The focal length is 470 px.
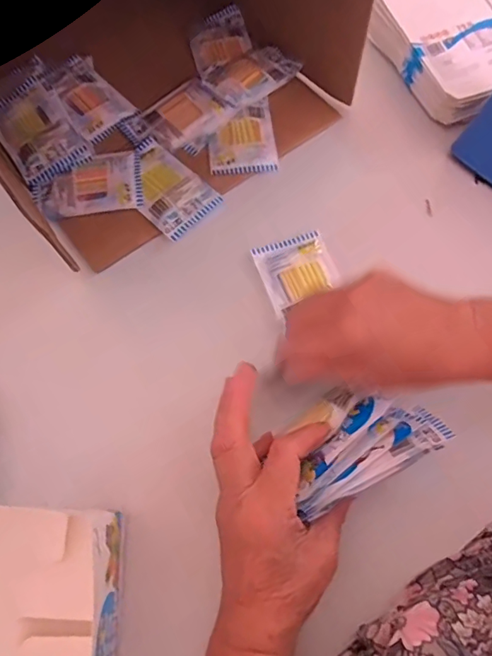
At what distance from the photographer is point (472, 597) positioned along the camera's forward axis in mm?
278

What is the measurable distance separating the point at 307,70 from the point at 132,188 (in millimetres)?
225

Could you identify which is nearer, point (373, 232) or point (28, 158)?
point (28, 158)

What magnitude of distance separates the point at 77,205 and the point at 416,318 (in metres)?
0.31

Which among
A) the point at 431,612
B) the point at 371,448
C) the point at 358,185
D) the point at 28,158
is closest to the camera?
the point at 431,612

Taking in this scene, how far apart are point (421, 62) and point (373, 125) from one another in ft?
0.23

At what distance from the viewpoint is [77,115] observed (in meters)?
0.46

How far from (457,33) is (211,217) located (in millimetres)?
311

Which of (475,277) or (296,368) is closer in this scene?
(296,368)

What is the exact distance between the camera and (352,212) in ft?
1.73

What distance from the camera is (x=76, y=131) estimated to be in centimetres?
44.0

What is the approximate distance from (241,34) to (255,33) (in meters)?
0.01

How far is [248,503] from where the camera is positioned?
0.922 feet

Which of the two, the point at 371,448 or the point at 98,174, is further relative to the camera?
the point at 98,174

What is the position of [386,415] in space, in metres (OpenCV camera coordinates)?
(0.096, 0.060, 0.319)

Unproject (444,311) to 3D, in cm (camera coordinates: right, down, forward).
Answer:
(12.4, -1.0, 29.2)

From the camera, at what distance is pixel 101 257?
1.381ft

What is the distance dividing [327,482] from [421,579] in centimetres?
10.2

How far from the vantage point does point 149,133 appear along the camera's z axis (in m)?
0.47

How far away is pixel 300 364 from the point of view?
317mm

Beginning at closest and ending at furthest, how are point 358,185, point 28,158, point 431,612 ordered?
point 431,612, point 28,158, point 358,185

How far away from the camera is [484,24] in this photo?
1.555 ft

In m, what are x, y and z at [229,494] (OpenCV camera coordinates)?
(-0.010, 0.106, 0.299)
